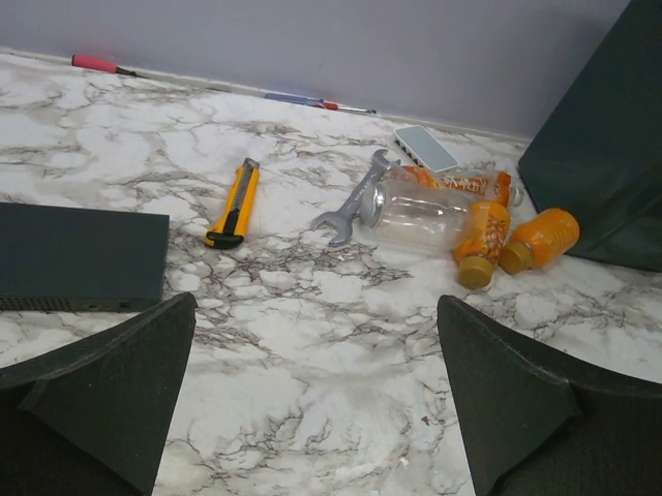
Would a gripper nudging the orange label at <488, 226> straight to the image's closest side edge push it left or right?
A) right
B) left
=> A) right
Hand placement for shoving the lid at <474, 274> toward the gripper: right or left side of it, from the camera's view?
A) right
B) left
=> A) right
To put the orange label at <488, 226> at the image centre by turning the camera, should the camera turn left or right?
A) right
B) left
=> A) right
